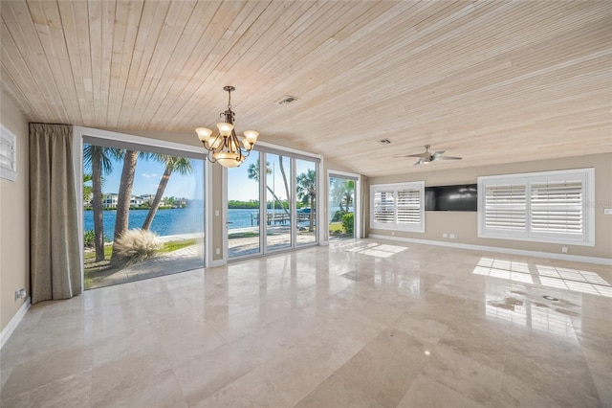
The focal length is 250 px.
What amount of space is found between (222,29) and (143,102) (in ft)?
6.18

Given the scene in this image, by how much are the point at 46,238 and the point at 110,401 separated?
2.97 meters

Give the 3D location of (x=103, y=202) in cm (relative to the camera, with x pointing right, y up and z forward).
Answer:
(-345, 2, 425)

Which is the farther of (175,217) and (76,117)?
(175,217)

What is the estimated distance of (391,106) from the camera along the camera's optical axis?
3.91m

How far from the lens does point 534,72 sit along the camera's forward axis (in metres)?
2.87

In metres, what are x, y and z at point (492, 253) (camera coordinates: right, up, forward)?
(4.96, -1.31, 6.61)

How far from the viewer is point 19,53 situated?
196 cm

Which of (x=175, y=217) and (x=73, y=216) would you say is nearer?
(x=73, y=216)

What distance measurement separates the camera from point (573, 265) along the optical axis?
5.31 meters

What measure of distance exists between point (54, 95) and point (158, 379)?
123 inches

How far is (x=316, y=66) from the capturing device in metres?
2.72

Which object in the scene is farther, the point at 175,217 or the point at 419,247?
the point at 419,247

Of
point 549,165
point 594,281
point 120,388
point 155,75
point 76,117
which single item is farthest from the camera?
point 549,165

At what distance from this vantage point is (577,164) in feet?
18.6

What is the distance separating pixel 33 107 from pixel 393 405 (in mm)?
4786

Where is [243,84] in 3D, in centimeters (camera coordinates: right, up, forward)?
(-76, 145, 303)

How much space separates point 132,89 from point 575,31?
441cm

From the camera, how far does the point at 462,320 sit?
2883mm

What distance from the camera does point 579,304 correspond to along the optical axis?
3.33 meters

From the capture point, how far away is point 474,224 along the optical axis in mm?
7180

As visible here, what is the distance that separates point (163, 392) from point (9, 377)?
1.31m

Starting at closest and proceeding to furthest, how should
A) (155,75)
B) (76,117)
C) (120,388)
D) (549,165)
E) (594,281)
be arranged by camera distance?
1. (120,388)
2. (155,75)
3. (76,117)
4. (594,281)
5. (549,165)
